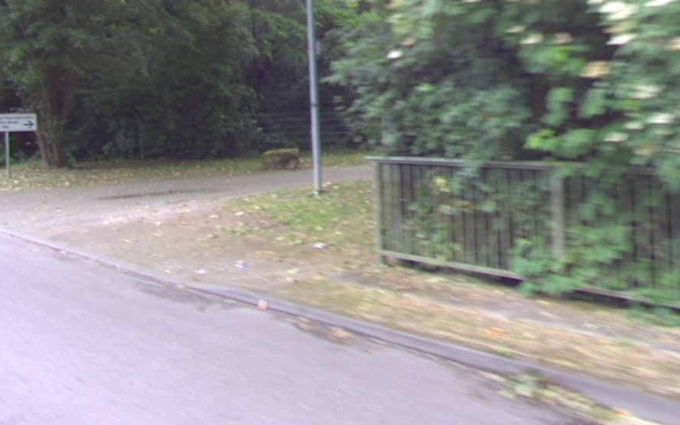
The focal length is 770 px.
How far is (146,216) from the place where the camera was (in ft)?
38.7

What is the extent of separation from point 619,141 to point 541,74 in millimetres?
1338

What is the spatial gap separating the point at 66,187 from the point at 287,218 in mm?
8615

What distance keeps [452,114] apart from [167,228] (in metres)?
5.95

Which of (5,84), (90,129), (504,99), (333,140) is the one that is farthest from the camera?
(333,140)

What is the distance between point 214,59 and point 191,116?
74.9 inches

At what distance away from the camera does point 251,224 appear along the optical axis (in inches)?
420

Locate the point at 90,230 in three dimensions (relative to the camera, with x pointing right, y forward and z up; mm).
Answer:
(-3213, 10931, -185)

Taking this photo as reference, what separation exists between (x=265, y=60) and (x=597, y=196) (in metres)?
22.7

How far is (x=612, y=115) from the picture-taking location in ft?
18.8

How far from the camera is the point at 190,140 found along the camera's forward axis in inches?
921

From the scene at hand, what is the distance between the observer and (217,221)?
1095 centimetres

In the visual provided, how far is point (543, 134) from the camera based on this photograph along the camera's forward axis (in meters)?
5.31

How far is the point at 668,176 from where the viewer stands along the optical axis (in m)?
4.81

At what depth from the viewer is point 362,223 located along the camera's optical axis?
9.43 metres

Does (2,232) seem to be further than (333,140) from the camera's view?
No

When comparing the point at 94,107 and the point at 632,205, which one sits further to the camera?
the point at 94,107

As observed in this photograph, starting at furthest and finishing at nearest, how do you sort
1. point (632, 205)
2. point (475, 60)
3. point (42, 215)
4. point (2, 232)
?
point (42, 215) → point (2, 232) → point (475, 60) → point (632, 205)

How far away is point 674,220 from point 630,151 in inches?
32.7

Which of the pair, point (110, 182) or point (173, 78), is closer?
point (110, 182)

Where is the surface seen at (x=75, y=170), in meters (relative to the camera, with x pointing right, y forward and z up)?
(-6.44, 20.56, 1.10)

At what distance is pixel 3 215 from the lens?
13.0 m

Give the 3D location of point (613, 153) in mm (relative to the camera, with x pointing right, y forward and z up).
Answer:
(1866, 5045, 378)
